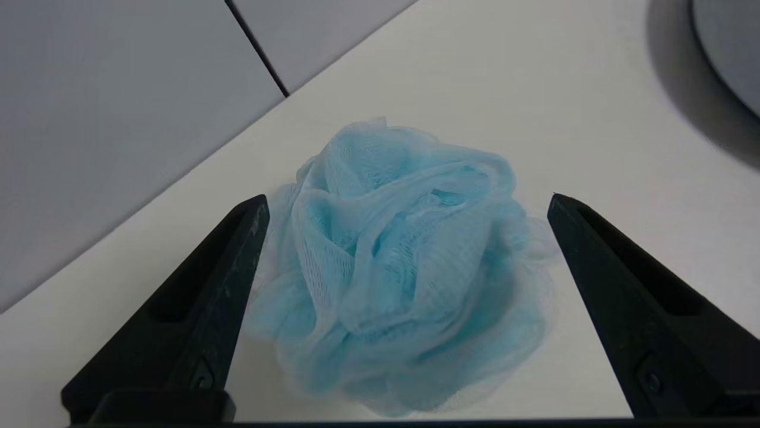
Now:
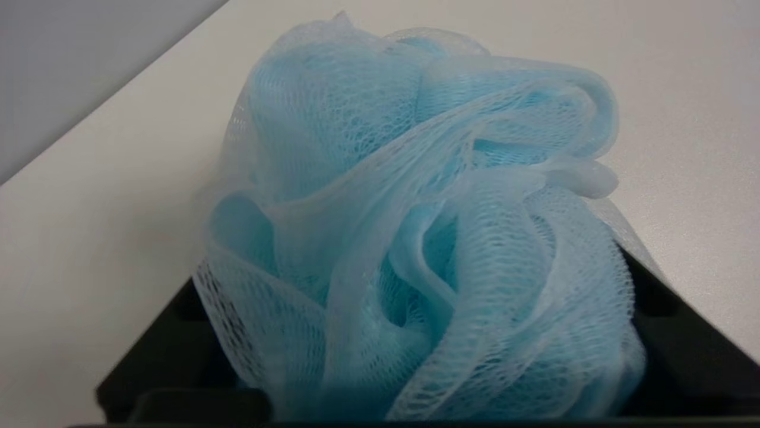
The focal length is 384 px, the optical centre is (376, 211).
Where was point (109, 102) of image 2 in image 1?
[192, 171]
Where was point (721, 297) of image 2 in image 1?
hidden
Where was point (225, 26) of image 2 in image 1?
[270, 123]
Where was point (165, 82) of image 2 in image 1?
[230, 159]
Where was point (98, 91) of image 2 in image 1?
[187, 164]
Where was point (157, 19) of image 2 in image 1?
[230, 120]
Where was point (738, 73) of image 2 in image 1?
[593, 150]
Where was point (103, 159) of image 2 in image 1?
[186, 209]
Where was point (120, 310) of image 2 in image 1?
hidden
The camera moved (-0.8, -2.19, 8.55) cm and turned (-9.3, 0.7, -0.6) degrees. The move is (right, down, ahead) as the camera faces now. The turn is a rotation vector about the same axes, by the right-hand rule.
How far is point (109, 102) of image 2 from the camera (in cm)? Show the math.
In image 1: (192, 171)
Lens distortion: small
Corrected for the turn = (192, 171) rotated by (9.3, -0.7, 0.6) degrees = (181, 104)
Shift in x = 181 - 109 = 72 px
Pixels from centre = 181 - 376 = -195 px
Depth = (focal length * move right - pixels from centre * move ahead) / shift = (384 * (-0.8) - (-195) * 8.55) / 72 = (-307.2 - (-1667.25)) / 72 = 1360.05 / 72 = 18.9 cm
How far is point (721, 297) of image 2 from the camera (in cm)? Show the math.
In image 1: hidden, so can't triangulate
Depth ≈ 14.6 cm
